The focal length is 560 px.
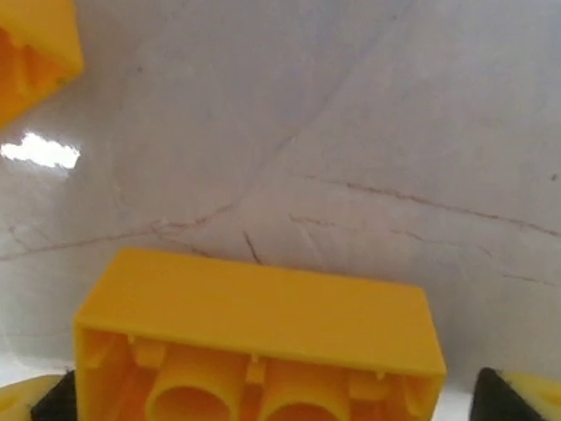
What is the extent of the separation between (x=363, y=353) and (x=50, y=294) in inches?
2.26

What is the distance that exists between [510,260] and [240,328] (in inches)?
1.76

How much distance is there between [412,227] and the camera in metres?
0.087

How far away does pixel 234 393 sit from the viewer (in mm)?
77

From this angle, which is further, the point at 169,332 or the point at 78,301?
the point at 78,301

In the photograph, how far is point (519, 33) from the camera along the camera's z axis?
0.074m

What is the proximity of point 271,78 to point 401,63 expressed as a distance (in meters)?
0.018

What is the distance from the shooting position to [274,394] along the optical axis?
0.250 ft

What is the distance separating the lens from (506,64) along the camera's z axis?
0.248 ft

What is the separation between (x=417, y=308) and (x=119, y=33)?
58 mm

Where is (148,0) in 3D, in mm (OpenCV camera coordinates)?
(-18, -29, 75)

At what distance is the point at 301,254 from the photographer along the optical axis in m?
0.091

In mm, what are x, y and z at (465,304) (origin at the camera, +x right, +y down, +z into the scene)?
(30, 15, 92)

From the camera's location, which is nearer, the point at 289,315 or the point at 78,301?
the point at 289,315

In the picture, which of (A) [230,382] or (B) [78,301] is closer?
(A) [230,382]

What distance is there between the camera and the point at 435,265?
0.090 m

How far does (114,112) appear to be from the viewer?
8.2 cm

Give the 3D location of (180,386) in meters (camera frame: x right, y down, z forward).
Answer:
(-0.014, 0.024, 0.076)

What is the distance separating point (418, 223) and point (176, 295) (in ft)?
0.125

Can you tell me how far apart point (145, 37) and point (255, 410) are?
58 millimetres

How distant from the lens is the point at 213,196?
0.087m
